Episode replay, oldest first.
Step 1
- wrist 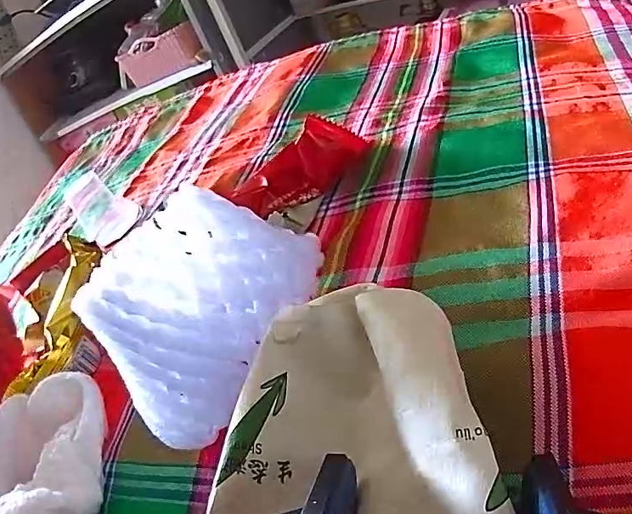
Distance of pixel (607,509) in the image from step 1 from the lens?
10 cm.
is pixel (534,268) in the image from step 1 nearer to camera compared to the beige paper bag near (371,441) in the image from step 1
No.
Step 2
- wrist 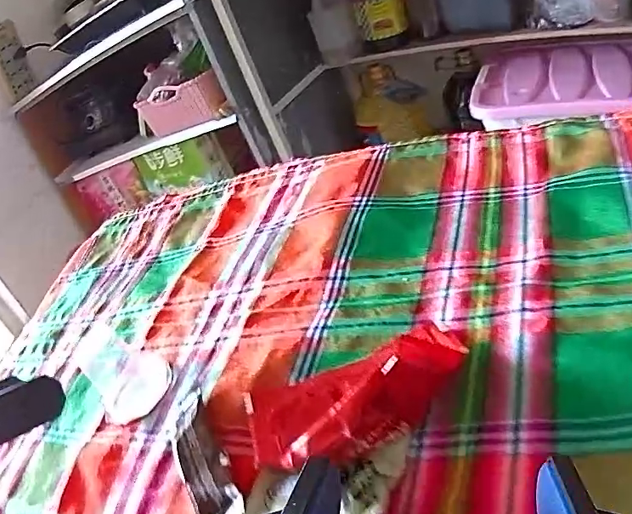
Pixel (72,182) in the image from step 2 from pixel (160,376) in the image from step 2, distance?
129 cm.
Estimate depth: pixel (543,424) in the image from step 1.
13 cm.
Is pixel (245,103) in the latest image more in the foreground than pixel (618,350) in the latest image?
No.
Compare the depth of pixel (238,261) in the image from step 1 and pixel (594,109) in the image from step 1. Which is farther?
Pixel (594,109) in the image from step 1.
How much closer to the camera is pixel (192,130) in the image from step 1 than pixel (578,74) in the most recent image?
46 cm.
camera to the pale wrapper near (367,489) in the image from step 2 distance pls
17 cm.
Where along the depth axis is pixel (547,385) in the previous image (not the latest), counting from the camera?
13 cm.
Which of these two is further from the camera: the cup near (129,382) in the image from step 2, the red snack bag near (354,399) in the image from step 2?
The cup.
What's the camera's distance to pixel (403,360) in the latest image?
18 cm.
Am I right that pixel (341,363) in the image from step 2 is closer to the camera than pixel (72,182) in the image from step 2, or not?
Yes.
